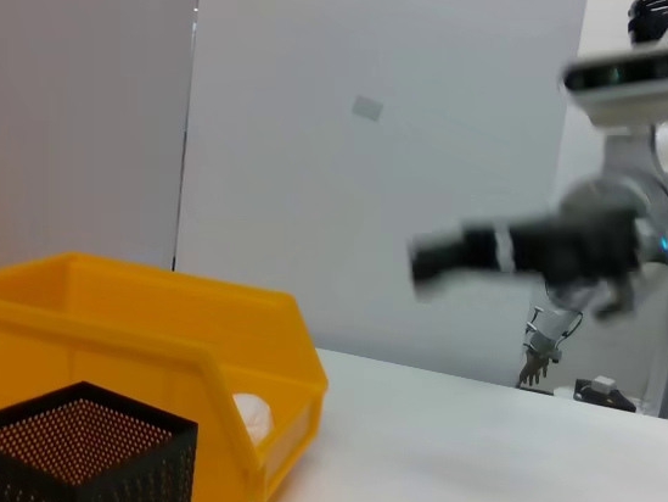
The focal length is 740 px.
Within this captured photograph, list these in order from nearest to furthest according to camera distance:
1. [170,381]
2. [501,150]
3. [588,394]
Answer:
[170,381], [501,150], [588,394]

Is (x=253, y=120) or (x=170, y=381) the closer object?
(x=170, y=381)

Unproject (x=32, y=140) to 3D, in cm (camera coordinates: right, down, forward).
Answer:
(-23.1, -8.5, 57.8)

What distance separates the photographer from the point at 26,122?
569 millimetres

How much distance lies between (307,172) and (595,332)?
1.879 meters

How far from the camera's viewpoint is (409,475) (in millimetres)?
546

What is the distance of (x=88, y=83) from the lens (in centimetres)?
64.2

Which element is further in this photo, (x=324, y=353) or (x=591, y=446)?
(x=324, y=353)

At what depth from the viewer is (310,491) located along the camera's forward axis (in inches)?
19.96

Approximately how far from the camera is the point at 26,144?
1.879 feet

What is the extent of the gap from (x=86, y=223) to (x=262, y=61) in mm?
269

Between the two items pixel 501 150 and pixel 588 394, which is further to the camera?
pixel 588 394

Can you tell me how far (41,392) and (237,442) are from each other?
12.6 centimetres

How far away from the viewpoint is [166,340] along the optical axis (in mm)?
411

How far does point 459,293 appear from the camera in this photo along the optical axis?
0.808 metres

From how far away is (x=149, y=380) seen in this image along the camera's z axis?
42.2 cm

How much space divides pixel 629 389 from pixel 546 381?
0.258 m

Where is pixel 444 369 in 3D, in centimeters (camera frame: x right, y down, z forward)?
(12.3, 13.2, 82.4)

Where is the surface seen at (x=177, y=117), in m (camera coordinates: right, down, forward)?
(-0.173, -0.147, 0.824)

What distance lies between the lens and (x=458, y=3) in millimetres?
758

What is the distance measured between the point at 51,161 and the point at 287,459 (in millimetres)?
315

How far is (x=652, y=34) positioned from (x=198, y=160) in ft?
4.788

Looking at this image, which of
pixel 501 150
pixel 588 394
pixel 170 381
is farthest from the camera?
pixel 588 394
